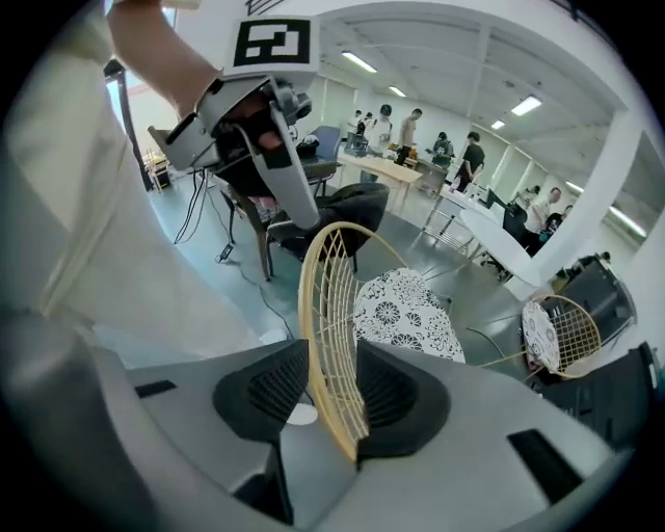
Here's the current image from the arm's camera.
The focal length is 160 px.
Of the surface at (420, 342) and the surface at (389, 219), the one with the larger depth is the surface at (389, 219).
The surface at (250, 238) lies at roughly 1.25 metres from the camera.
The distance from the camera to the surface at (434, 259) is 1.44 metres.
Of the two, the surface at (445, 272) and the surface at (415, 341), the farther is the surface at (445, 272).
